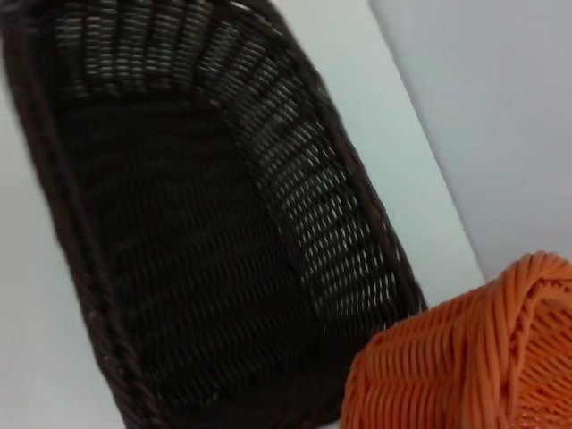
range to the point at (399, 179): 53.0 cm
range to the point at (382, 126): 54.7 cm
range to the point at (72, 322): 32.7 cm
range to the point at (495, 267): 54.3 cm
